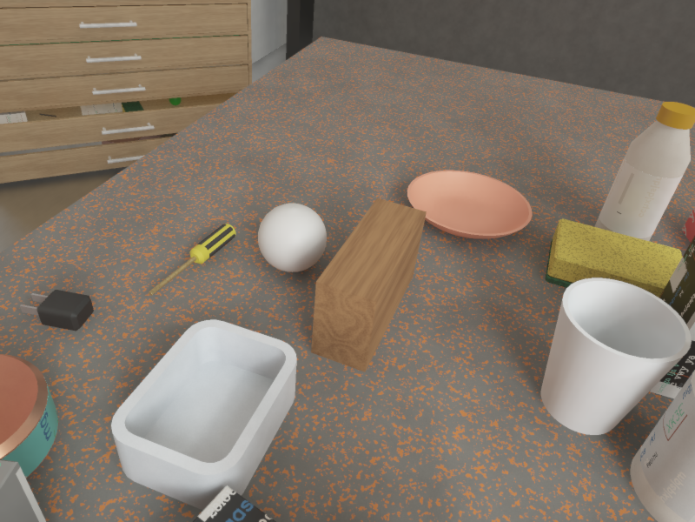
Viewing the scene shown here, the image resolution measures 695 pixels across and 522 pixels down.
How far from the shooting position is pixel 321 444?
0.334 m

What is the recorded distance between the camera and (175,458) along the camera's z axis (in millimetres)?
280

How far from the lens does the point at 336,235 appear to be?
513 millimetres

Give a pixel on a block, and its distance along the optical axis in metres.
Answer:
(366, 284), 0.356 metres

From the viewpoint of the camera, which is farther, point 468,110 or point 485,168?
point 468,110

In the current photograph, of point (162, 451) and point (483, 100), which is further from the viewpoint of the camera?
point (483, 100)

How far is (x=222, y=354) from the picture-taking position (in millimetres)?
370

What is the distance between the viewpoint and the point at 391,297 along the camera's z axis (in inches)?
15.51

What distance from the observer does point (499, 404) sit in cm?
37.1

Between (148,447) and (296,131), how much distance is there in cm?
48.0

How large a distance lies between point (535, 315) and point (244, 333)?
23.9 cm

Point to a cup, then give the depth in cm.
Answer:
(599, 371), 31.8 cm

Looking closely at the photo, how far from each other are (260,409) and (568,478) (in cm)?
19.0

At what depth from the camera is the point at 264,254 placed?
443 mm

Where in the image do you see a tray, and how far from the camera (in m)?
(206,412), 0.341 m

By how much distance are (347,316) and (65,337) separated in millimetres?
199

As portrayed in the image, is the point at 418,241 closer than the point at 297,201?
Yes

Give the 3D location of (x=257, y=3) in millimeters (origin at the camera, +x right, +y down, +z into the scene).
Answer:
(-433, -1240, 2642)

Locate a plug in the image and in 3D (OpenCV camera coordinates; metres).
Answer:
(62, 309), at (-0.198, 0.033, 0.380)

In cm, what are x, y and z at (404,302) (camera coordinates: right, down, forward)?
(4.6, 3.4, 44.6)

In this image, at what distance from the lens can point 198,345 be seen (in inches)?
14.11
